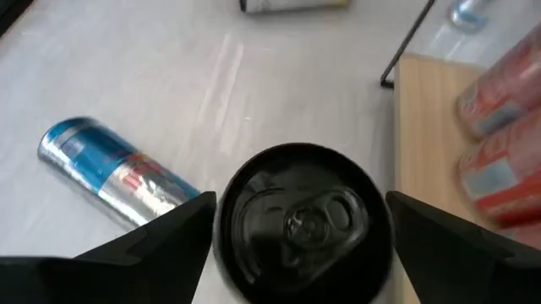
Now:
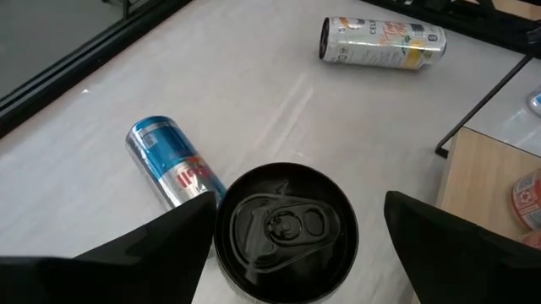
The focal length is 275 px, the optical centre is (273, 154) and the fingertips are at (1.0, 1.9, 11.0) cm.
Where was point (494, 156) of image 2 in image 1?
[436, 76]
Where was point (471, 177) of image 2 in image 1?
[420, 102]
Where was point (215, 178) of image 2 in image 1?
[167, 172]
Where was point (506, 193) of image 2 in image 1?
[453, 108]
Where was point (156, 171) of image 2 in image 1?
[92, 183]
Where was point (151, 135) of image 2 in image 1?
[73, 141]
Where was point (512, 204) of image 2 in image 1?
[460, 118]
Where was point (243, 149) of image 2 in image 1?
[185, 131]
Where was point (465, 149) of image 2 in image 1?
[409, 77]
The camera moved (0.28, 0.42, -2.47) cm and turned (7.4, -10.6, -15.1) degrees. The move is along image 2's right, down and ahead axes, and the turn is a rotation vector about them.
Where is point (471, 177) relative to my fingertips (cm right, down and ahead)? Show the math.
In image 1: (420, 102)
Lens distortion: small
Without the rotation = (420, 102) rotated by (-7.4, 10.6, 15.1) degrees = (497, 185)
Parallax in x = 497 − 471 = 26 px
Pixels from centre = 497 − 273 = 224 px
Depth = (focal length × move right − pixels from centre × move ahead) ÷ parallax = (275 × 0.28 − 224 × (-2.47)) ÷ 26 = (77 − (-553.28)) ÷ 26 = 630.28 ÷ 26 = 24.2 cm
Right of the camera ≈ 17.7 cm
Down from the camera ≈ 2.0 cm
From the fingertips = (right, down, depth) − fingertips = (17.7, 2.0, 24.2) − (1.0, 1.9, 11.0) = (16.7, 0.1, 13.2) cm
Between the fingers? no
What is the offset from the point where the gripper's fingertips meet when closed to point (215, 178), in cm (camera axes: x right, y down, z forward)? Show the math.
In image 1: (167, 172)
Lens distortion: small
Without the rotation = (167, 172) rotated by (-7.4, 10.6, 15.1) degrees = (215, 185)
Parallax in y = 185 − 178 = 7 px, too small to triangulate
Depth ≈ 24.6 cm
Right of the camera = (x − centre x) × depth ÷ focal length = (215 − 273) × 24.6 ÷ 275 = -5.2 cm
Down from the camera = (y − centre y) × depth ÷ focal length = (178 − 154) × 24.6 ÷ 275 = 2.1 cm
From the fingertips = (right, down, depth) − fingertips = (-5.2, 2.1, 24.6) − (1.0, 1.9, 11.0) = (-6.2, 0.2, 13.6) cm
Between the fingers? no
